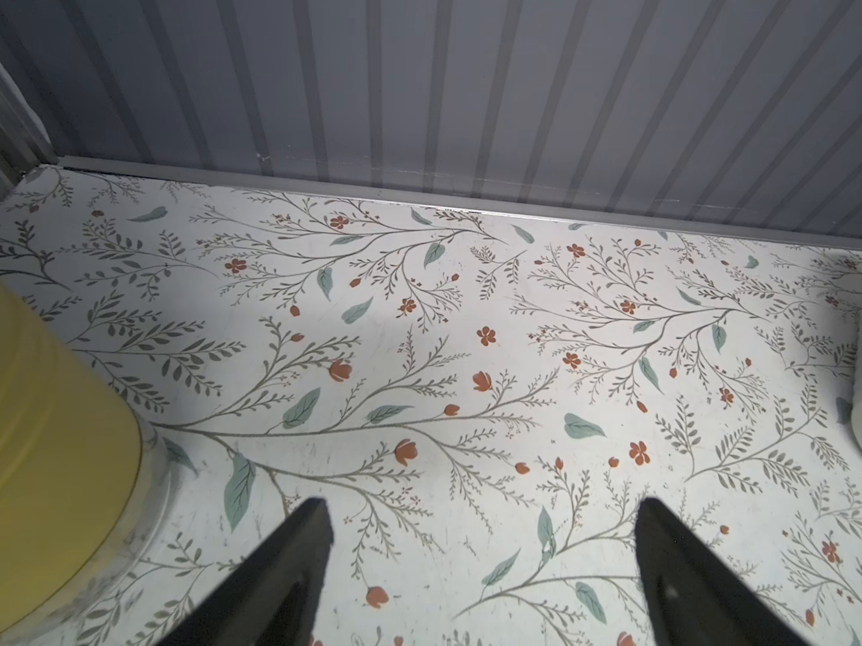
> How far in front of the tool tip does the smooth yellow cup sit along the approach axis, ignoring sideways offset (centimeters)? Leave out the unit.
3.5
> left or right to line up w/ the smooth yellow cup?
left
